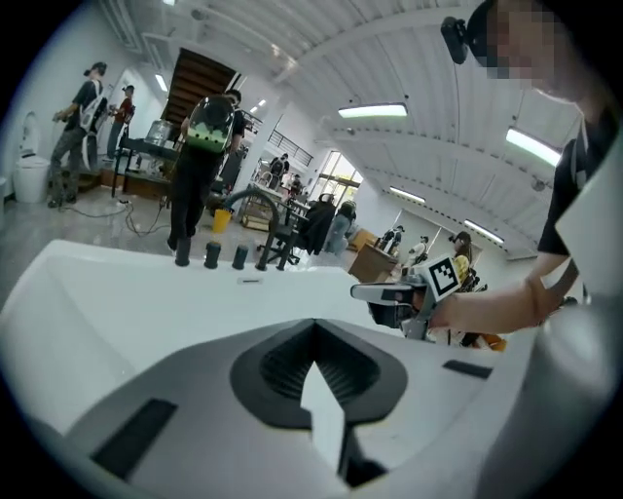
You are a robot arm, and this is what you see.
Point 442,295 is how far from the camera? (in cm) 19
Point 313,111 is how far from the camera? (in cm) 238
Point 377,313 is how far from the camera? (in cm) 25
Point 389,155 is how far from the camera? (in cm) 275
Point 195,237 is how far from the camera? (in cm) 140
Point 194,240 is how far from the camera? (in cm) 134
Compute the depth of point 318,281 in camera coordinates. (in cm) 74
